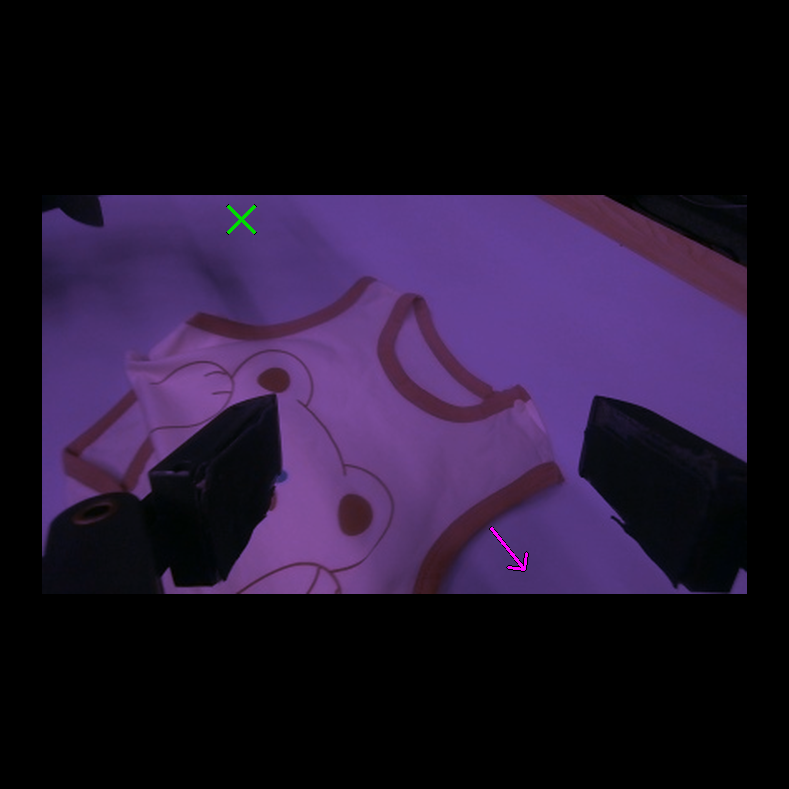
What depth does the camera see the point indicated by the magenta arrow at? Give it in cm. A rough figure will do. About 19 cm.
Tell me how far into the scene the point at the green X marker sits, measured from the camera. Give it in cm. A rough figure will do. About 38 cm.
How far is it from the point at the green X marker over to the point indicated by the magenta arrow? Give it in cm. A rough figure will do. About 41 cm.
